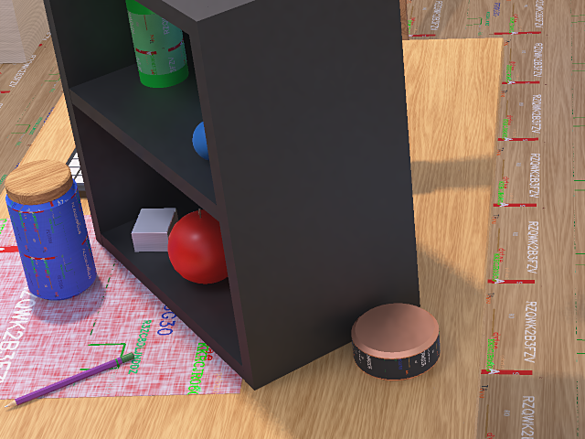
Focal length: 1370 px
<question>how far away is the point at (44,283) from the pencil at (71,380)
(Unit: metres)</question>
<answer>0.15 m</answer>
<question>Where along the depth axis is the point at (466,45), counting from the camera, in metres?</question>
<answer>1.89 m</answer>
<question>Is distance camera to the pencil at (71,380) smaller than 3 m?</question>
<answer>yes</answer>
